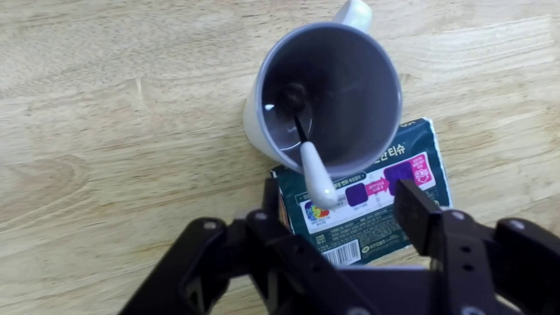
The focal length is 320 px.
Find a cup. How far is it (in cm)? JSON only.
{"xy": [327, 57], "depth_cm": 21.5}
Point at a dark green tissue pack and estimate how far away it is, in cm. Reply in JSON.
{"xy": [352, 232], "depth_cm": 28.4}
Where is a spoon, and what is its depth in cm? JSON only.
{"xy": [292, 99], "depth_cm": 27.7}
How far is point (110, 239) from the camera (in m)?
0.268
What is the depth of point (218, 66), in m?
0.282
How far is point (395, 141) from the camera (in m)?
0.292
